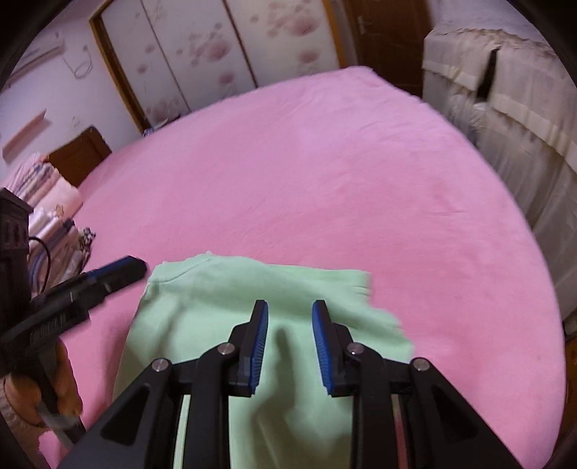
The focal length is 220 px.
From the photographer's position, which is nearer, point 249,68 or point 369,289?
point 369,289

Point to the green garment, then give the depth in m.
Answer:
[228, 292], 0.171 m

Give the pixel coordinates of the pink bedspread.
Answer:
[325,180]

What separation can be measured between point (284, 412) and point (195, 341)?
89 millimetres

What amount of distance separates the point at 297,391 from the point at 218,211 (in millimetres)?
221

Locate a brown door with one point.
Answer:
(390, 40)

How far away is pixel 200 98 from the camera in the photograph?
1487 millimetres

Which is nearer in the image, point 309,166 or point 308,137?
point 309,166

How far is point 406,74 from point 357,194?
2.370 metres

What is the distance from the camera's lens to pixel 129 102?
4.664 ft

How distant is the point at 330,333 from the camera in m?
0.092

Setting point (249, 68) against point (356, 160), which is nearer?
point (356, 160)

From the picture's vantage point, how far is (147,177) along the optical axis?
503mm

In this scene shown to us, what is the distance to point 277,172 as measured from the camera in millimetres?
277

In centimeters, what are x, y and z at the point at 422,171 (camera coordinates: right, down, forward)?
(14.2, -8.3, 19.7)

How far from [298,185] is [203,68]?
187.6cm

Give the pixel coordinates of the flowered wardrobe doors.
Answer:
(202, 54)

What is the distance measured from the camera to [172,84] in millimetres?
1354

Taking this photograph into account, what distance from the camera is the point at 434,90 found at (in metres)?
0.807

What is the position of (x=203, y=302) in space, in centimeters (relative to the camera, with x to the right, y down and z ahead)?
(-7.5, 4.7, 17.7)

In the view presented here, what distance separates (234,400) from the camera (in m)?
0.121
